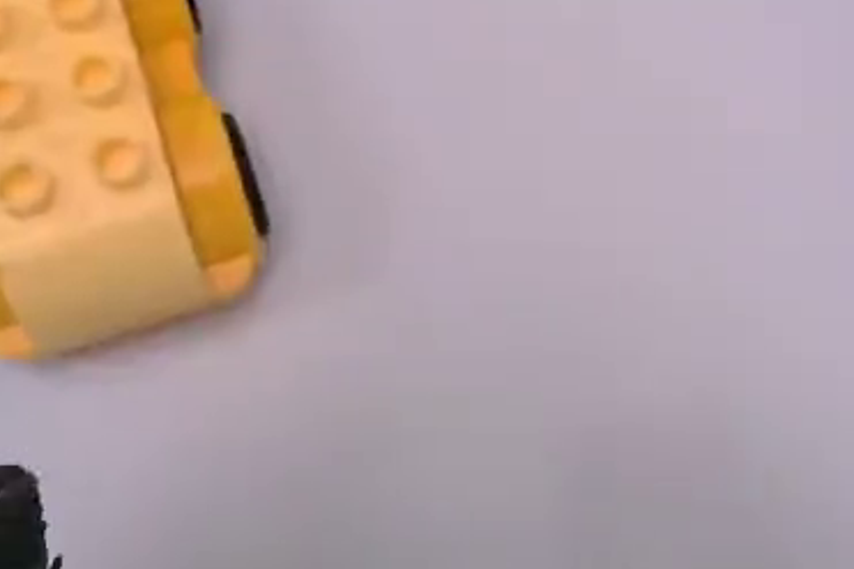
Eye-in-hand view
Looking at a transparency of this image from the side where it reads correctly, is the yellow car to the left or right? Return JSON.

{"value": "left"}

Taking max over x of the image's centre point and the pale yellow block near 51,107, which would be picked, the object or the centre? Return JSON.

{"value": "the centre"}

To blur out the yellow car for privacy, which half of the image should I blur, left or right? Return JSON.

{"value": "left"}

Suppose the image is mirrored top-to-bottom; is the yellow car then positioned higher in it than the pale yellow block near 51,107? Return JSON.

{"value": "yes"}

